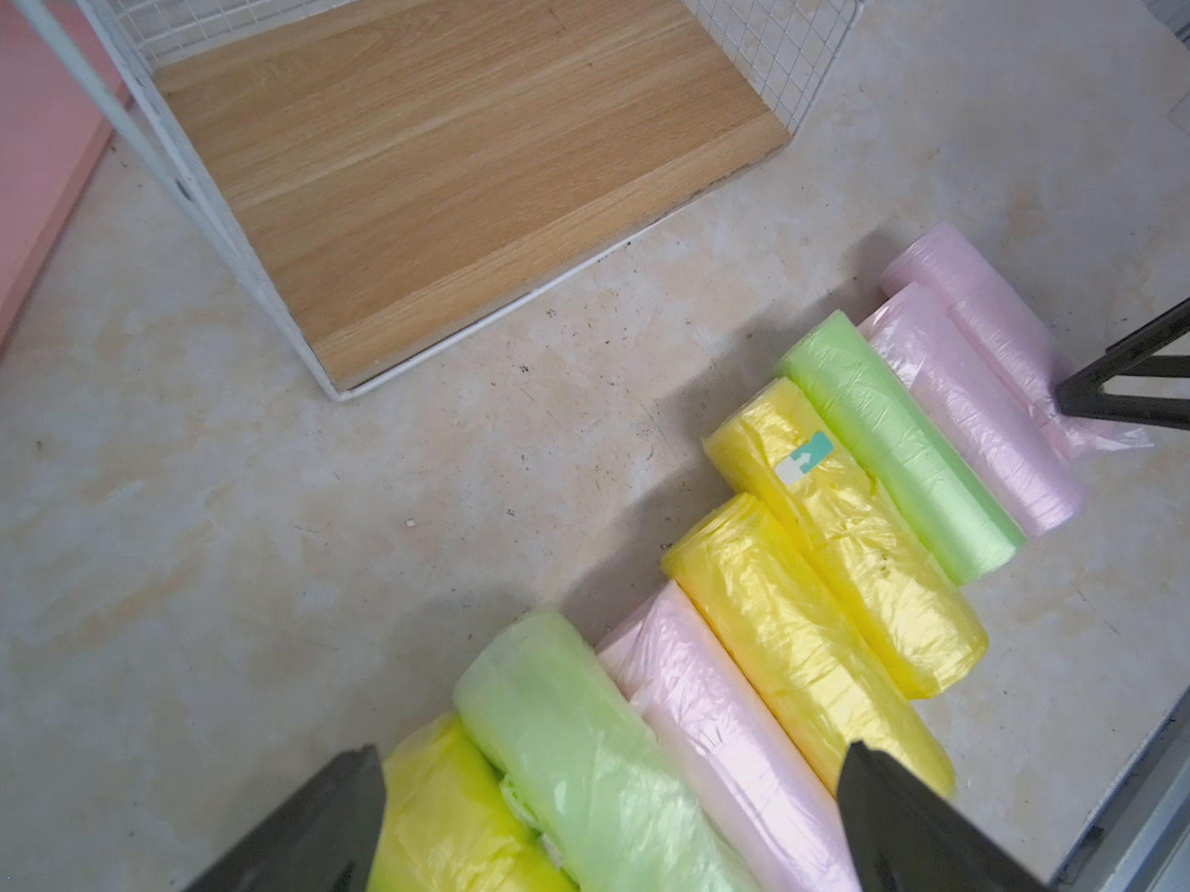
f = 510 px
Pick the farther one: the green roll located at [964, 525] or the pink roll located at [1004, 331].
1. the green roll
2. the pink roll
2

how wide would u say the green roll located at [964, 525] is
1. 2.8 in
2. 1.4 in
2

